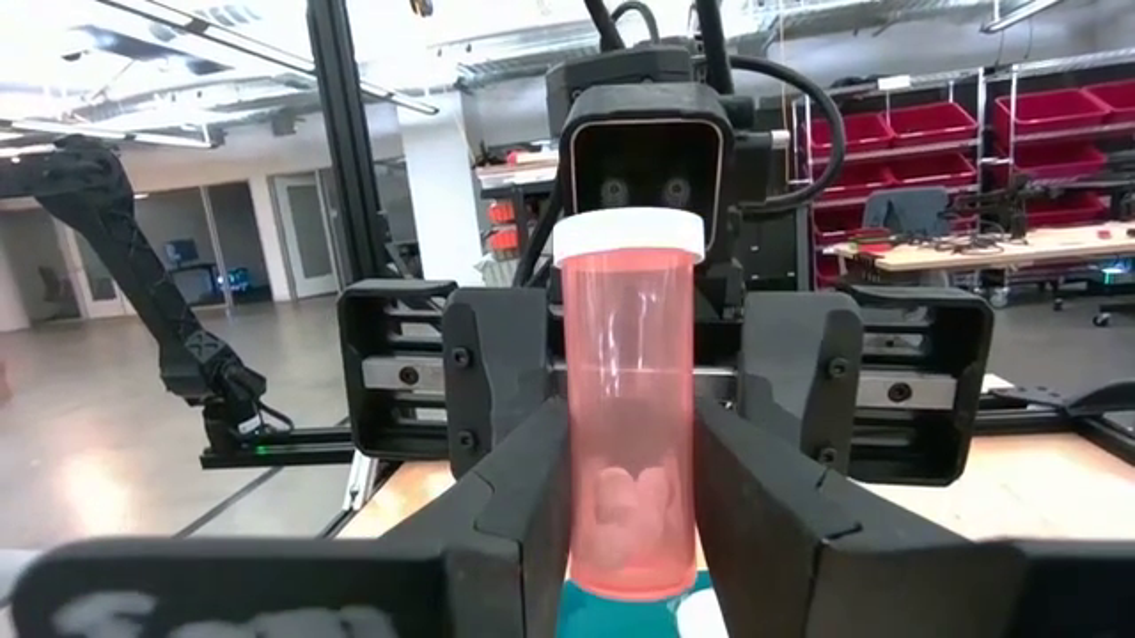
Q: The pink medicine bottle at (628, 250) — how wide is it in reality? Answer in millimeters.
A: 20 mm
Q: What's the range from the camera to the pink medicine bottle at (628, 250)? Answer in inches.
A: 3.6 in
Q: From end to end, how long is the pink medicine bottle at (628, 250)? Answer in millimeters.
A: 63 mm
